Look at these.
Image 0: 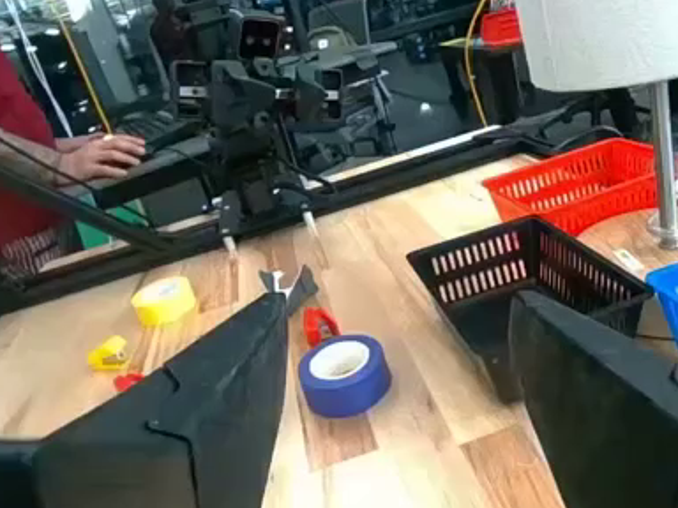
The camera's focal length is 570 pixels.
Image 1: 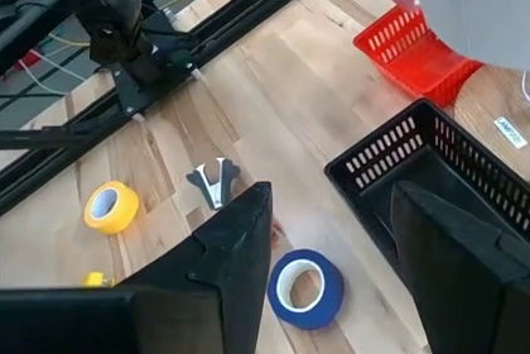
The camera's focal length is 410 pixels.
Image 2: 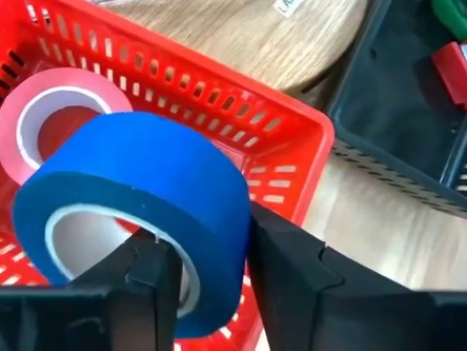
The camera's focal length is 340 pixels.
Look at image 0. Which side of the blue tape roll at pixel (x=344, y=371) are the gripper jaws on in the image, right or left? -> right
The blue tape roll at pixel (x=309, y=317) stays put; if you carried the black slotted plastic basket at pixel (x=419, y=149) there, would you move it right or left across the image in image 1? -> left
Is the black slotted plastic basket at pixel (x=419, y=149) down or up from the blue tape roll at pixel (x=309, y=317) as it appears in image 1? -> up
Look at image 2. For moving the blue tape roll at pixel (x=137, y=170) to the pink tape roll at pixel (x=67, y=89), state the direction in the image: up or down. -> up
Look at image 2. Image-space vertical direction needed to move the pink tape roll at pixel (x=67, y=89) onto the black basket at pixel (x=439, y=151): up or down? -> down
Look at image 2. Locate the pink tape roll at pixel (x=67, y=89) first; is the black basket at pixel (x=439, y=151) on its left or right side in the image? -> right
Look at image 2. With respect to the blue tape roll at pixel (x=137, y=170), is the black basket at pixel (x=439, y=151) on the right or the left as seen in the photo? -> right
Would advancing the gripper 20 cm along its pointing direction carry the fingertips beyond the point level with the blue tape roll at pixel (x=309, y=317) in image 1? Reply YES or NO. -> YES
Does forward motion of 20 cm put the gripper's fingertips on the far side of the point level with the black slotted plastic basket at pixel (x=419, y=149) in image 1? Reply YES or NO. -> NO
